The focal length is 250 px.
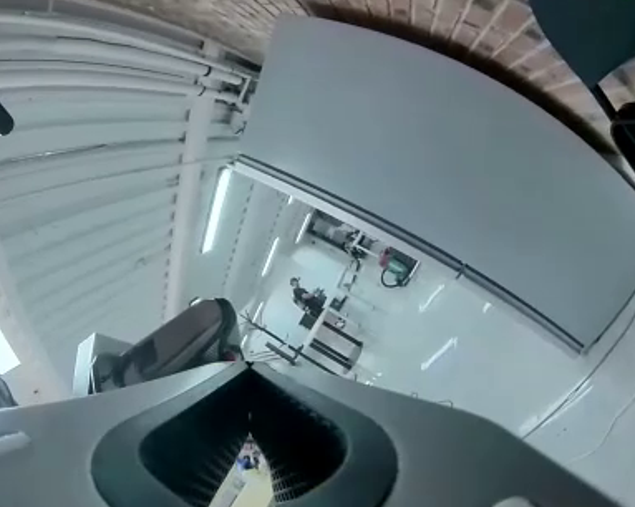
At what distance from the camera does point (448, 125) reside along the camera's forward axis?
618mm

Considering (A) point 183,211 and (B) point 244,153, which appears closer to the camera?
(B) point 244,153

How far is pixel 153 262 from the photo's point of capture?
254.3 centimetres

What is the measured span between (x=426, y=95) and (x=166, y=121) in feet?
6.992

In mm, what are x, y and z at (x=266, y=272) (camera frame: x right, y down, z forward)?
(-876, 339, 4281)

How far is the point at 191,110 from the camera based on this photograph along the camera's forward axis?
1945mm

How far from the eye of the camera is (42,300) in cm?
125.9

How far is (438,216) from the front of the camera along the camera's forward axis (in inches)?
28.33

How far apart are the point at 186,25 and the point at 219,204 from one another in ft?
5.843

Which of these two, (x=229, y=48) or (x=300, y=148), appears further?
(x=229, y=48)

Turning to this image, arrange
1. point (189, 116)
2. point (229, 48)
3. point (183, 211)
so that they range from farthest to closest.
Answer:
point (183, 211) → point (189, 116) → point (229, 48)

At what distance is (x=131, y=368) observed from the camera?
5.96 inches

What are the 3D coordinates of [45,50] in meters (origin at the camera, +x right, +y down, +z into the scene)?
(-1.123, -0.916, 0.476)

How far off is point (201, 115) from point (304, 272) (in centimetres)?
294.1

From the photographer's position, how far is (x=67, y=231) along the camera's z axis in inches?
51.17

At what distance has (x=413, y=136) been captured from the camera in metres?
0.654

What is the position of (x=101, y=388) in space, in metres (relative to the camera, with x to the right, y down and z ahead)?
(-0.171, 0.119, 0.146)

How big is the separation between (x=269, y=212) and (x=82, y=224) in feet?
9.136

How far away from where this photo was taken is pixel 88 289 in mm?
1729

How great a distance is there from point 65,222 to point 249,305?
10.623 ft

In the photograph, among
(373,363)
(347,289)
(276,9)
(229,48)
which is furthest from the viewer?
(347,289)

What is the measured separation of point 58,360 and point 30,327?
0.837 meters
